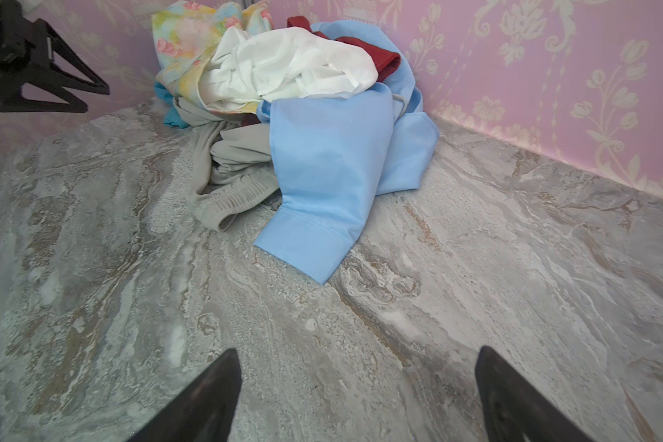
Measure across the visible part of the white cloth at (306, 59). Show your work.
Real span ~ 23.7 cm
Edge pixels: (203, 71), (367, 53)
Span in pixels = sqrt((367 - 203)**2 + (71 - 53)**2) = 165 px
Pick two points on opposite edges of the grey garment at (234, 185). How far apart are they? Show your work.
Real span ~ 10.7 cm
Edge pixels: (230, 224), (240, 128)
Span in pixels = sqrt((240 - 230)**2 + (224 - 128)**2) = 97 px
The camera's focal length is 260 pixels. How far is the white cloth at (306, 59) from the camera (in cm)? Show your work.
Depth = focal length * real span / span in pixels = 260 * 23.7 / 165 = 37.3 cm
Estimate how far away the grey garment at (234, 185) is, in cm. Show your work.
Depth = focal length * real span / span in pixels = 260 * 10.7 / 97 = 28.7 cm
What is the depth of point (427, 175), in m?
0.376
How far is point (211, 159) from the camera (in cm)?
34.1
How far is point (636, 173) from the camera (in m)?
0.378
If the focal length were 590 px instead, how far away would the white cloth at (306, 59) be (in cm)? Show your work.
Depth = focal length * real span / span in pixels = 590 * 23.7 / 165 = 84.7 cm
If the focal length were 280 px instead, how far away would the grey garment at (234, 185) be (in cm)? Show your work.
Depth = focal length * real span / span in pixels = 280 * 10.7 / 97 = 30.9 cm
